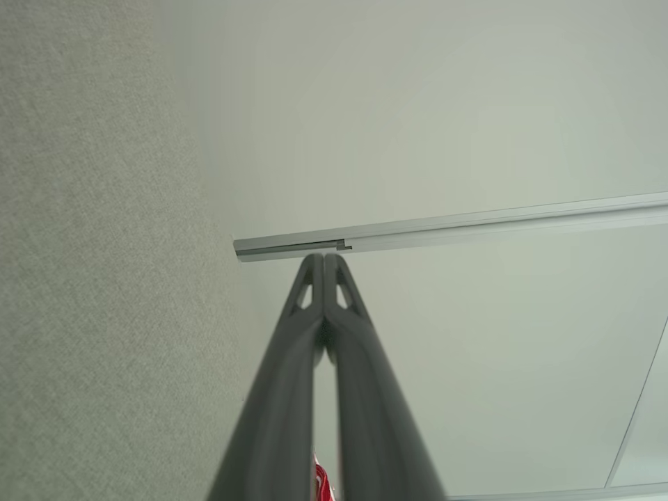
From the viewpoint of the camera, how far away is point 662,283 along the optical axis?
0.769 metres

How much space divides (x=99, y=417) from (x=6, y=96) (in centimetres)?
17.5

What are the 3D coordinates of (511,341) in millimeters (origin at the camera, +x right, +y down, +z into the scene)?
(448, 228, 871)

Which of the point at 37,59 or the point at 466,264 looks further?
the point at 466,264

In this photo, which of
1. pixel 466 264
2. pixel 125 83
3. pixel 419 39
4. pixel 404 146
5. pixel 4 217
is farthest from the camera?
pixel 466 264

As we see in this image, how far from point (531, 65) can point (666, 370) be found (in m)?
0.882

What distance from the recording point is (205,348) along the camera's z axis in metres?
0.320

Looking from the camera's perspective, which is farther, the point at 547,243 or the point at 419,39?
the point at 547,243

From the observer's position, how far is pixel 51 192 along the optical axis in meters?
0.176

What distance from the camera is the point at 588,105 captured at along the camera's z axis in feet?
1.983

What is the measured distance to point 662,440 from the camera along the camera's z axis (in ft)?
3.282

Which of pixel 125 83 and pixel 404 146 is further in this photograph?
pixel 404 146

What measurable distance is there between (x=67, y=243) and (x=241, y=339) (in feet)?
0.849

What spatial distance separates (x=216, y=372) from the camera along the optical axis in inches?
13.31

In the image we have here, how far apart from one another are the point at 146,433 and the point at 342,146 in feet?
1.829

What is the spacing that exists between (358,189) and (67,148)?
1.816 ft

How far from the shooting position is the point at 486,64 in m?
0.581

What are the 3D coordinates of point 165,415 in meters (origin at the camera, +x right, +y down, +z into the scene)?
(-0.122, 0.119, 0.250)

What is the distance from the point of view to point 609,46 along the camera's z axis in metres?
0.557

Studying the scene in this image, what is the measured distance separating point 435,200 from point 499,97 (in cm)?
22.0

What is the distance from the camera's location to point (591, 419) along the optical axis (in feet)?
3.239

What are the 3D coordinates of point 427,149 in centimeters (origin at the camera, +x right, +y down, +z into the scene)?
(18.1, -19.7, 65.6)

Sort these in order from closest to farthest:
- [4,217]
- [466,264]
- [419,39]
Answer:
[4,217] → [419,39] → [466,264]
